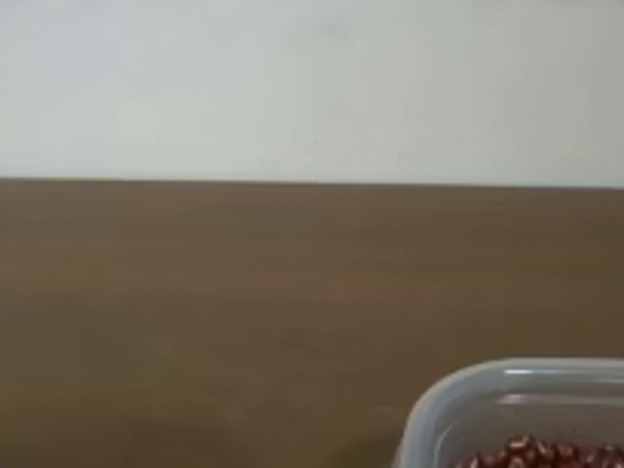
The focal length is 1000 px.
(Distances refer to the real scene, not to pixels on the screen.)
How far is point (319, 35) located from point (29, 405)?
0.286m

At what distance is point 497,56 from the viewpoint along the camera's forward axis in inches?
23.17

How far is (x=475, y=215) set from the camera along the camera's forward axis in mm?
584

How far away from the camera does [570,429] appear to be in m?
0.308

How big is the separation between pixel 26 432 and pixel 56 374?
0.141 feet

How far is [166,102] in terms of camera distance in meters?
0.631

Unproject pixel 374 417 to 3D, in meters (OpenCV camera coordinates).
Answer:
(0.026, 0.077, 0.411)

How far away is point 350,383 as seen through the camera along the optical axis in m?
0.435

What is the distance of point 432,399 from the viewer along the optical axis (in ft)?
0.973

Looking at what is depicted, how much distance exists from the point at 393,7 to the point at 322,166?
109 millimetres

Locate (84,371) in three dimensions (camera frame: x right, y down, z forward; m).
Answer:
(-0.104, 0.063, 0.452)

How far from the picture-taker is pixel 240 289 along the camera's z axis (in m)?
0.519

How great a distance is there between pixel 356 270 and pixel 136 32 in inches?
8.31

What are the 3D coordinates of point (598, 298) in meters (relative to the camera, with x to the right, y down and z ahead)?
(0.142, 0.032, 0.493)

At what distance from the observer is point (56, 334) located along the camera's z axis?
1.590 feet

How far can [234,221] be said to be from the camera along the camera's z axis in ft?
1.936

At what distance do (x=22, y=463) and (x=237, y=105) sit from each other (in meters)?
0.297

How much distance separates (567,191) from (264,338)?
0.238m
